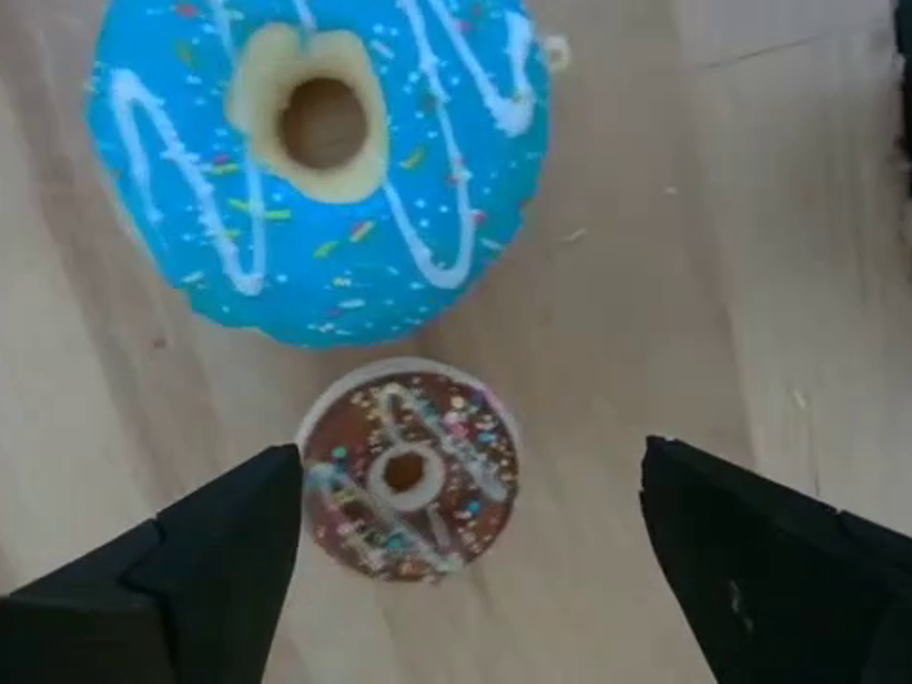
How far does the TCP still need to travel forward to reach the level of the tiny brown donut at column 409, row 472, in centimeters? 1.9 centimeters or so.
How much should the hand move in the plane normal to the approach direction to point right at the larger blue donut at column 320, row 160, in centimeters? Shift 2.7 centimeters to the left and 4.9 centimeters up.
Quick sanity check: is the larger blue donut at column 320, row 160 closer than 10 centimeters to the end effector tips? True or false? true
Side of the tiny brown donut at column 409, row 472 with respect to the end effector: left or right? Left, no doubt.
